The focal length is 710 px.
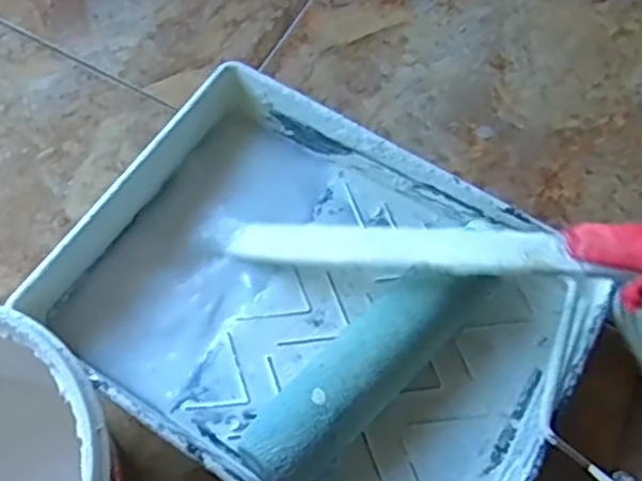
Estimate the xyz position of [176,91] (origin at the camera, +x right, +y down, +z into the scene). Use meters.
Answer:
(-0.137, -0.141, 0.657)

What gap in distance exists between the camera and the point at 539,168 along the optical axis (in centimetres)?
66.5

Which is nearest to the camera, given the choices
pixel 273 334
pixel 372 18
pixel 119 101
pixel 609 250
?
pixel 609 250

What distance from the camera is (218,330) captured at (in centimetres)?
52.9

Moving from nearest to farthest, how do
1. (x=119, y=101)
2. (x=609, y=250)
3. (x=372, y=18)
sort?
1. (x=609, y=250)
2. (x=119, y=101)
3. (x=372, y=18)

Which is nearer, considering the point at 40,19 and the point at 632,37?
the point at 40,19

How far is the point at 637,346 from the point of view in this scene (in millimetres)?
578

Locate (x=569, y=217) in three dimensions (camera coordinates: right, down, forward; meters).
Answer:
(0.215, -0.021, 0.644)

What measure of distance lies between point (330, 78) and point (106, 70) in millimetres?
215

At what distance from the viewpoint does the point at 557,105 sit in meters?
0.700

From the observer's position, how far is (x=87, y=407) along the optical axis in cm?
33.3

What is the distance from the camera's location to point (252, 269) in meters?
0.552

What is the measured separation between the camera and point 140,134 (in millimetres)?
629

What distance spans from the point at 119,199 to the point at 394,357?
234mm

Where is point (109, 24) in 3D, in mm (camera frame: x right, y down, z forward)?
(-208, -213, 676)

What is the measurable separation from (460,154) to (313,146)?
0.144 meters

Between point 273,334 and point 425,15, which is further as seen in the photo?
point 425,15

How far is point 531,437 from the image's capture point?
0.484m

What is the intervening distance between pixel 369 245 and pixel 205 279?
140 millimetres

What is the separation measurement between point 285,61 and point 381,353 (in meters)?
0.338

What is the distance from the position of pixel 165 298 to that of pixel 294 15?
0.337 m

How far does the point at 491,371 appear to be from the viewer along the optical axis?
1.753ft
